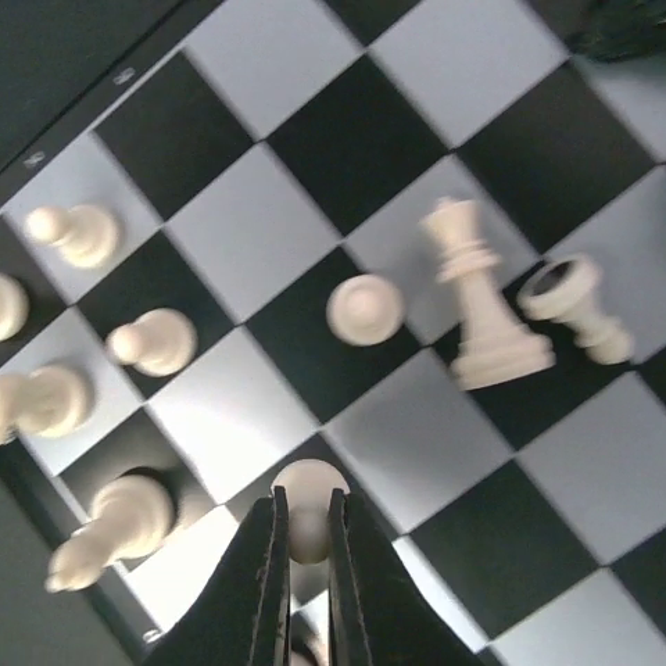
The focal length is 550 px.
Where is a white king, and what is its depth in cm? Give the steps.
Pixel: (469, 299)
Endpoints: (457, 200), (508, 380)
Apparent size = sqrt((508 - 457)^2 + (380 - 200)^2) = 187 px
Actual size ≈ 3.9 cm
Depth = focal length * actual size / apparent size = 550 * 3.9 / 187 = 11.5 cm
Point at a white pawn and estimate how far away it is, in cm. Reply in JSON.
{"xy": [308, 489], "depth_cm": 9.7}
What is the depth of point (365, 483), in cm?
12.8
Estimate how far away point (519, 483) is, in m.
0.123
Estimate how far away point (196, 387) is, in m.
0.134
